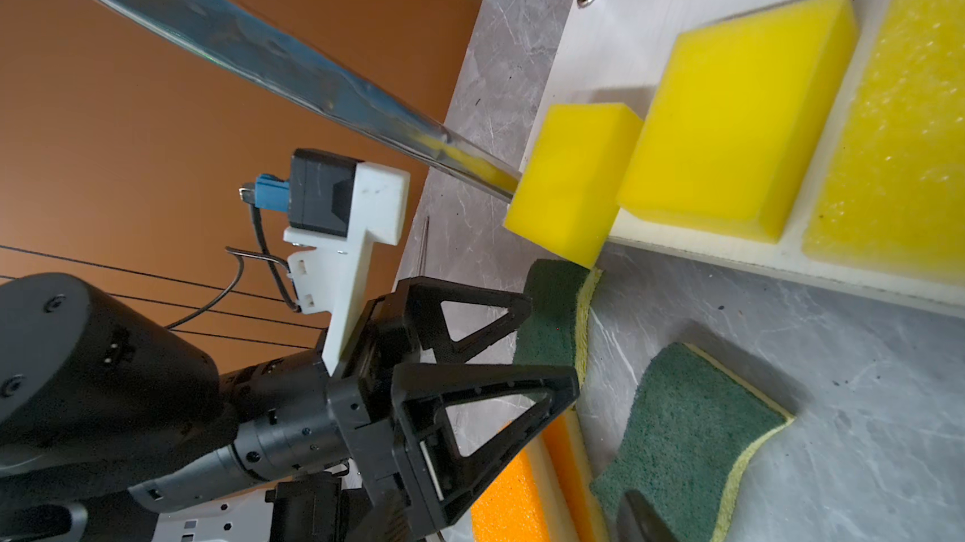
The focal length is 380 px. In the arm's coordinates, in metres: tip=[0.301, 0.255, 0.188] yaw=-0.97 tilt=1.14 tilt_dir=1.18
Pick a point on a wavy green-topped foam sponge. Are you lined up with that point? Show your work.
Wavy green-topped foam sponge: at (701, 422)
Where the gripper would land if it went straight down: (767, 482)
Gap right in the image ≈ -0.018 m
Gap up in the image ≈ 0.028 m
Image right, in the arm's axes = (cos(yaw), sin(yaw)) = (cos(-0.97), sin(-0.97)) = (0.565, -0.825)
Image up, in the arm's axes = (-sin(yaw), cos(yaw)) = (0.825, 0.565)
Move = gap right × image right + gap up × image up = -0.018 × (0.565, -0.825) + 0.028 × (0.825, 0.565) = (0.013, 0.031) m
New position = tip + move = (0.301, 0.255) + (0.013, 0.031) = (0.314, 0.286) m
Length of the move = √(0.013² + 0.031²) = 0.034 m
Lined up (within 0.02 m)? 0.034 ≥ 0.02, so no
